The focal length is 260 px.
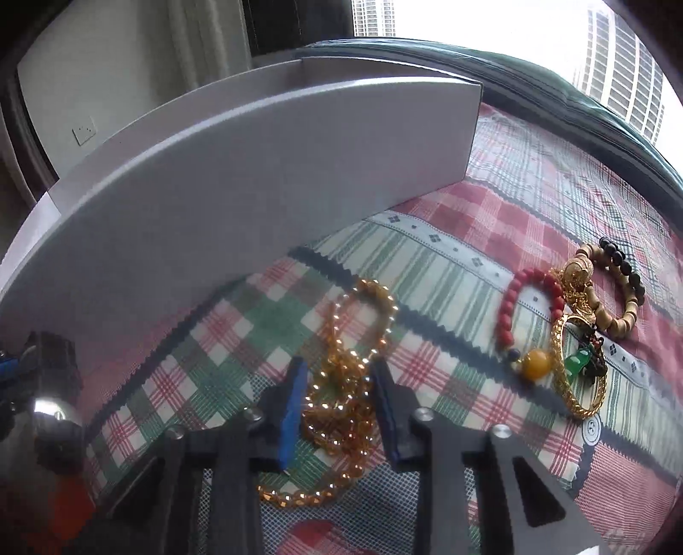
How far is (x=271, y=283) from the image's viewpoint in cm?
15.6

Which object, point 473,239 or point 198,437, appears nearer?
point 198,437

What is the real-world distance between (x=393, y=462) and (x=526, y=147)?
1.375 ft

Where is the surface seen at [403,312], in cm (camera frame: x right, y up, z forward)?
(3.6, -1.0, 14.0)

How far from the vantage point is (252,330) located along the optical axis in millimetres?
140

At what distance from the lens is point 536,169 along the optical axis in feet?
0.751

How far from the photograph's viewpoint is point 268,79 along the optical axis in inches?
11.12

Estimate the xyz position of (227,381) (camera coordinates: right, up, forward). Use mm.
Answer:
(-57, -45, 123)

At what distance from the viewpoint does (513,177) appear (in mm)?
214

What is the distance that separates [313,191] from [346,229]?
1.71 inches

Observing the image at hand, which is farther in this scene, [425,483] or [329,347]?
[329,347]

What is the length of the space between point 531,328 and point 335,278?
12.5cm

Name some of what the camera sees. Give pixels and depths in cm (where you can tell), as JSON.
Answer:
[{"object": "box wall", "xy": [256, 170], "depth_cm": 11.4}, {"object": "gold chain bangle", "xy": [572, 384]}, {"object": "red bead bracelet", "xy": [508, 316]}, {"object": "amber bead strand", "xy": [342, 409]}]

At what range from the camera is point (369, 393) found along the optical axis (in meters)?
0.112

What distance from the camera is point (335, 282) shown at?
15.3 cm

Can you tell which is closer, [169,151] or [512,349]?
[169,151]

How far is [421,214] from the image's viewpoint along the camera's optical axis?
7.14 inches

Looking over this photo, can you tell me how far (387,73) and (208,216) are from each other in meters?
0.223
